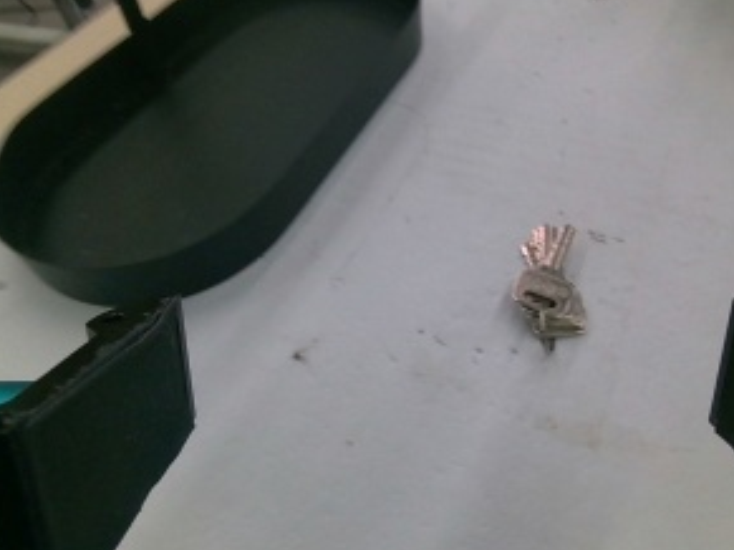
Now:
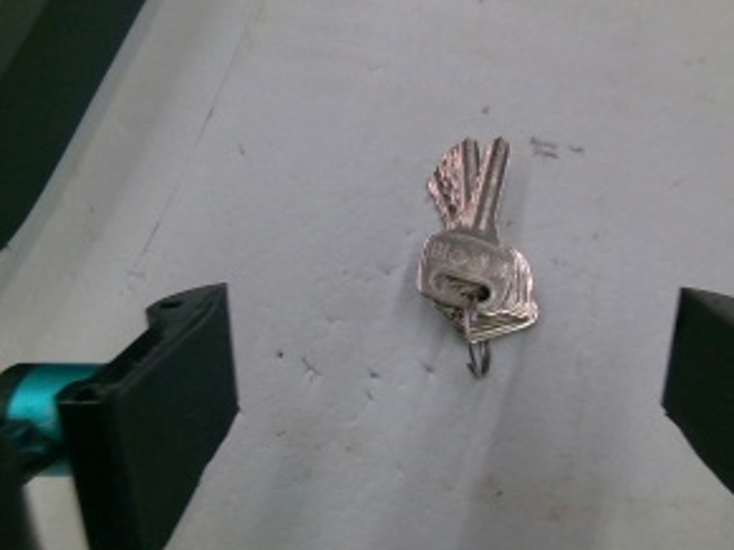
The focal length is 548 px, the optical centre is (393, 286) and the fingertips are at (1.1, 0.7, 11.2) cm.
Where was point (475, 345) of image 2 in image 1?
[545, 340]
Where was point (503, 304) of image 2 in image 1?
[565, 312]
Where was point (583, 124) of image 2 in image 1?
[624, 226]
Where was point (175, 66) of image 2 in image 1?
[372, 172]
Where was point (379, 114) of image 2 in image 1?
[493, 208]
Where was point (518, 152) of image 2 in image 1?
[580, 236]
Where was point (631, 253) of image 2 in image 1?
[652, 301]
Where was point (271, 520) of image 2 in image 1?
[406, 422]
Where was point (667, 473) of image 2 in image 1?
[671, 429]
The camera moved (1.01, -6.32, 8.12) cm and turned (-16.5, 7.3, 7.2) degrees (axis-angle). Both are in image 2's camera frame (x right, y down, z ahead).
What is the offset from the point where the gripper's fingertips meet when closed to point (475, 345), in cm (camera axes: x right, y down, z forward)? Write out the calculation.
In image 1: (545, 340)
Lens distortion: small
Without the rotation = (545, 340) rotated by (16.5, -7.3, -7.2) degrees = (469, 166)
Disparity in y = 166 - 345 = -179 px
Pixels from centre = 166 - 286 = -120 px
Depth = (focal length * move down - pixels from centre * move ahead) / disparity = (548 * (-6.32) - (-120) * 8.12) / (-179) = (-3463.36 - (-974.4)) / (-179) = -2488.96 / (-179) = 13.9 cm
Right of the camera = (x - centre x) * depth / focal length = (475 - 393) * 13.9 / 548 = 2.1 cm
Down from the camera = (y - centre y) * depth / focal length = (345 - 286) * 13.9 / 548 = 1.5 cm
Offset = (right, down, depth) - fingertips = (2.1, 1.5, 13.9) - (1.1, 0.7, 11.2) = (1.0, 0.8, 2.7) cm
Would the fingertips close on that exact spot? no
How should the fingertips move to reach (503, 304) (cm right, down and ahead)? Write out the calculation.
In image 1: (565, 312)
Lens distortion: small
Without the rotation = (565, 312) rotated by (16.5, -7.3, -7.2) degrees = (487, 136)
Disparity in y = 136 - 304 = -168 px
Pixels from centre = 136 - 286 = -150 px
Depth = (focal length * move down - pixels from centre * move ahead) / disparity = (548 * (-6.32) - (-150) * 8.12) / (-168) = (-3463.36 - (-1218)) / (-168) = -2245.36 / (-168) = 13.4 cm
Right of the camera = (x - centre x) * depth / focal length = (503 - 393) * 13.4 / 548 = 2.7 cm
Down from the camera = (y - centre y) * depth / focal length = (304 - 286) * 13.4 / 548 = 0.4 cm
Offset = (right, down, depth) - fingertips = (2.7, 0.4, 13.4) - (1.1, 0.7, 11.2) = (1.6, -0.3, 2.2) cm
Would the fingertips close on that exact spot? no
